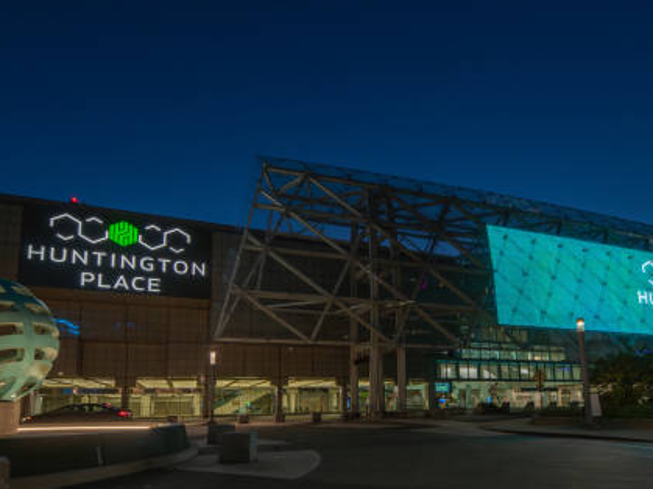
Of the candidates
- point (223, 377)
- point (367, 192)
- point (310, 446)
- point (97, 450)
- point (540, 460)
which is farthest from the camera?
point (223, 377)

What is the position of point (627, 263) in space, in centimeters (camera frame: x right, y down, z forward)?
(2550, 164, 5396)

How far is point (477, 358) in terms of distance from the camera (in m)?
59.5

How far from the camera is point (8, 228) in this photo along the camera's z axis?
46.0m

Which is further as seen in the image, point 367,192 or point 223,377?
point 223,377

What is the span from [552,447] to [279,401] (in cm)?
3113

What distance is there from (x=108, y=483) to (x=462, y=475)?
6671 mm

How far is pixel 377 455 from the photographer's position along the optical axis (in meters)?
17.2

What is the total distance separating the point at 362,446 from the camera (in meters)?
20.7

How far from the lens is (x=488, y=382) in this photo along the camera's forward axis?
5926 cm

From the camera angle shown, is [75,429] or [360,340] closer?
[75,429]

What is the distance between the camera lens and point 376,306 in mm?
45219

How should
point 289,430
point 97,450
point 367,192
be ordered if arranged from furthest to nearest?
point 367,192 → point 289,430 → point 97,450

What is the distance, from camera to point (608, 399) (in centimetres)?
3316

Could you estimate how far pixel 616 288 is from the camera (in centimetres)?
5257

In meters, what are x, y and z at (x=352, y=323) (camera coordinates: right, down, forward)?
(2.13, 6.31, 51.24)

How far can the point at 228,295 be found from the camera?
46.0 metres

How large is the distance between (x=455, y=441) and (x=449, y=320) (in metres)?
35.0

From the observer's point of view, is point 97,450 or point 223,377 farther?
point 223,377

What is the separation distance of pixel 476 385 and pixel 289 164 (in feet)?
97.3

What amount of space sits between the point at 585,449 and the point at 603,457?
105 inches

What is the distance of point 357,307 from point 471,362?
1621cm

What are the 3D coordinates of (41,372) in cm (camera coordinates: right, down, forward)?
(-614, 276, 1374)
